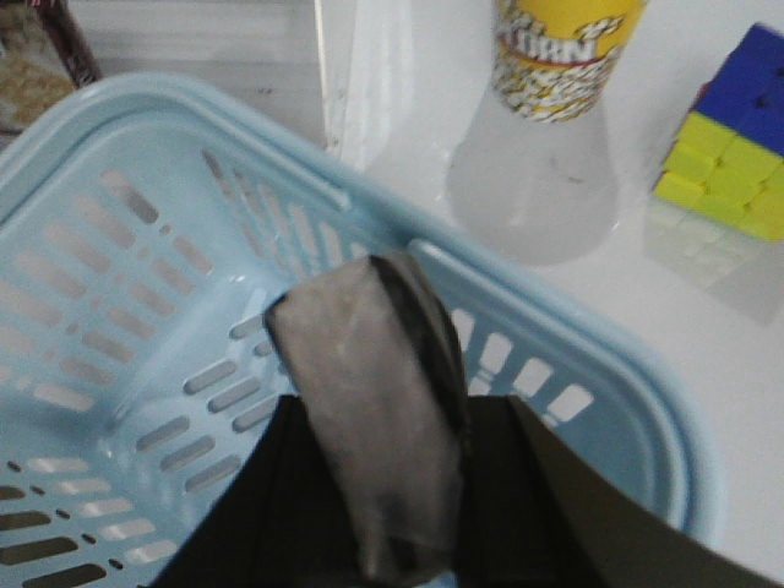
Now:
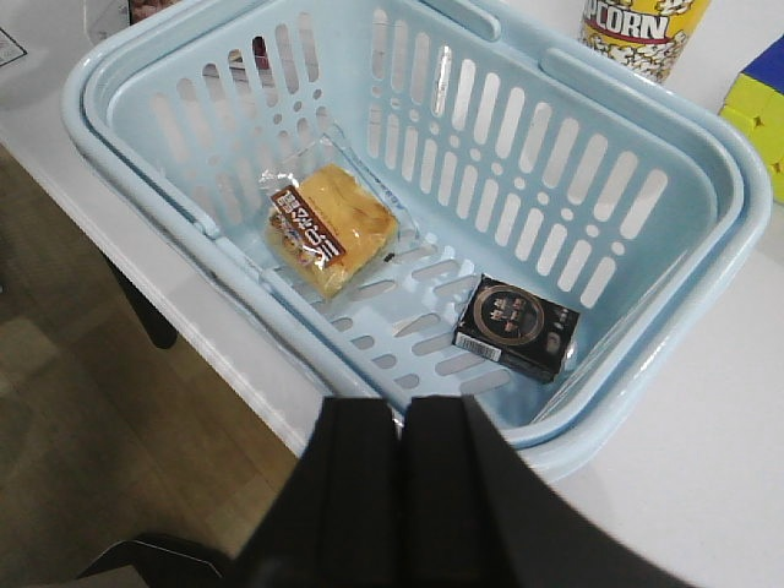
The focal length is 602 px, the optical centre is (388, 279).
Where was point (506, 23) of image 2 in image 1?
[359, 198]
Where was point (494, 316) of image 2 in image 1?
hidden
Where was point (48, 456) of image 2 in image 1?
hidden
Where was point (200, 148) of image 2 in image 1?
[20, 359]
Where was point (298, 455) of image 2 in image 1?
out of view
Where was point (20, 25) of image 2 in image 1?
out of view
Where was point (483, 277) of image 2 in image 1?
hidden
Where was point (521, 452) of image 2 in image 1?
out of view
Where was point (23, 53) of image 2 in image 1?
out of view
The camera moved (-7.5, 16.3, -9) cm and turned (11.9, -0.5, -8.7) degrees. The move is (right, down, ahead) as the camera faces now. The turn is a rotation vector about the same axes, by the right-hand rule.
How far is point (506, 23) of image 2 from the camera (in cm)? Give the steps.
Match in image 1: (359, 198)
Lens distortion: small
Without the rotation = (359, 198) rotated by (-11.9, 0.5, 8.7) degrees = (367, 320)
Parallax in y = 320 − 23 = 297 px
Pixels from centre = 320 − 279 = 41 px
Depth = (focal length × move down − pixels from centre × move ahead) ÷ parallax = (602 × 16.3 − 41 × (-9)) ÷ 297 = (9812.6 − (-369)) ÷ 297 = 10181.6 ÷ 297 = 34.3 cm
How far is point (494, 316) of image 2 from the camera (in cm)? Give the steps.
Match in image 1: hidden, so can't triangulate
Depth ≈ 41.1 cm
